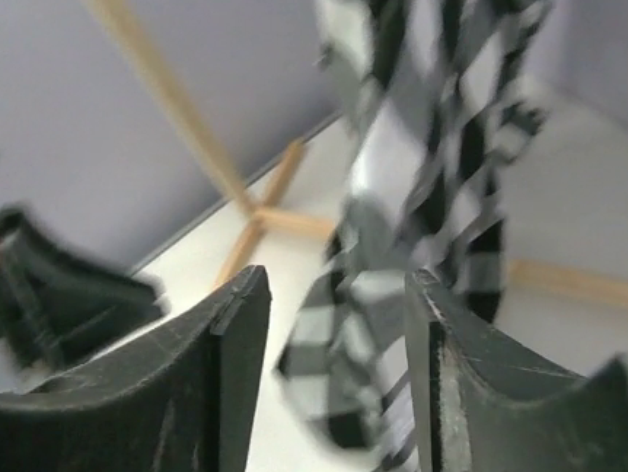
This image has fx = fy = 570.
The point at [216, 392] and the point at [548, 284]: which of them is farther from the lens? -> the point at [548, 284]
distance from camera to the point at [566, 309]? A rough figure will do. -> roughly 59 centimeters
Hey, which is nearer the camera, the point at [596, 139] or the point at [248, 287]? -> the point at [248, 287]
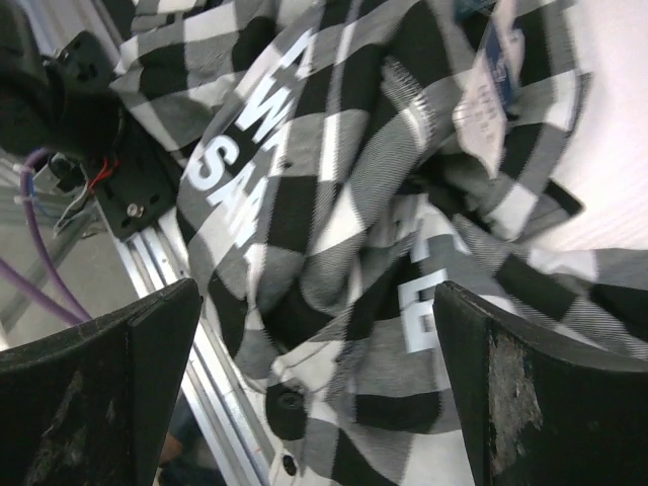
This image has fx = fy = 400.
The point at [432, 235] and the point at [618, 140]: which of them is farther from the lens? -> the point at [618, 140]
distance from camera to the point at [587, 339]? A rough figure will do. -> roughly 18 centimeters
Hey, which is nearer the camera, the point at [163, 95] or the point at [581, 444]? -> the point at [581, 444]
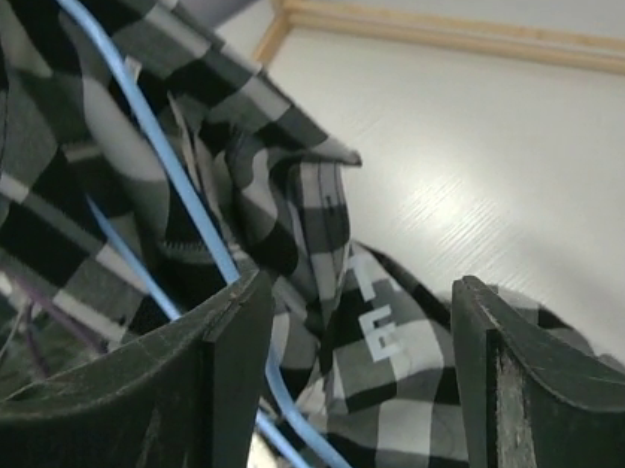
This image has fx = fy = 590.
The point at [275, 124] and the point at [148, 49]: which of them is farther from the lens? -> the point at [275, 124]
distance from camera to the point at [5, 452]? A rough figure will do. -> roughly 5 centimeters
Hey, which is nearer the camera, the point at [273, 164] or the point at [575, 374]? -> the point at [575, 374]
